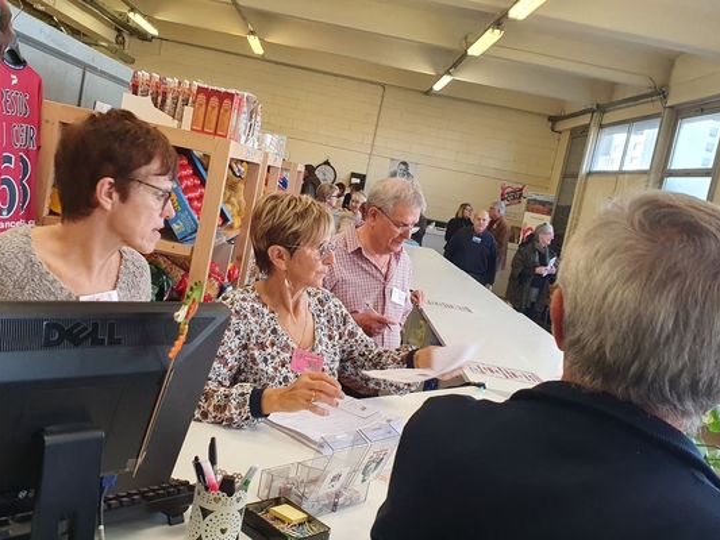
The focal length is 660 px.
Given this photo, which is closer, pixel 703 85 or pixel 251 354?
pixel 251 354

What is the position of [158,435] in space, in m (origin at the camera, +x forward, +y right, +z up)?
(1.14, -0.35, -0.29)

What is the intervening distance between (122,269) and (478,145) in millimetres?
11688

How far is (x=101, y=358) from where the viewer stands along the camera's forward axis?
3.09 feet

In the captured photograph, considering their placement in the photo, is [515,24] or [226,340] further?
[515,24]

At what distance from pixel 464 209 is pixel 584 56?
267 centimetres

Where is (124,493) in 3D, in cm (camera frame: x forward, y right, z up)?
(125, -45, -43)

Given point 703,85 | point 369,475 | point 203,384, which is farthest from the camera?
point 703,85

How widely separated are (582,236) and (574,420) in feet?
0.94

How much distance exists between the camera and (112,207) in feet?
5.94

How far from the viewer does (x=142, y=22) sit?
10.5 m

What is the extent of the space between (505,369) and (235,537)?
2.00 metres

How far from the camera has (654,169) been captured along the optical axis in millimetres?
8961

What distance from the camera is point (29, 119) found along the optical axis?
2766 millimetres

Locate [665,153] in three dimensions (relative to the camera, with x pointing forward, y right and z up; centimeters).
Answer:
(891, 411, 157)

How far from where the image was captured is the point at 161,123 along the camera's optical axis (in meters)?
2.88

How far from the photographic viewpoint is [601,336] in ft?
3.14

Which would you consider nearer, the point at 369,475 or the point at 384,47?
the point at 369,475

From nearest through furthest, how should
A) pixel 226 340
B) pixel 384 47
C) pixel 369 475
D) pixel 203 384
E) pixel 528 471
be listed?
pixel 528 471 < pixel 203 384 < pixel 369 475 < pixel 226 340 < pixel 384 47

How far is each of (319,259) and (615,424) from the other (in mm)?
1304

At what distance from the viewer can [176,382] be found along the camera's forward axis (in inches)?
43.2

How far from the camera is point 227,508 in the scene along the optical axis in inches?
45.2

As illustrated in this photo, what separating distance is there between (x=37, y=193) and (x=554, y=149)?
38.4 feet
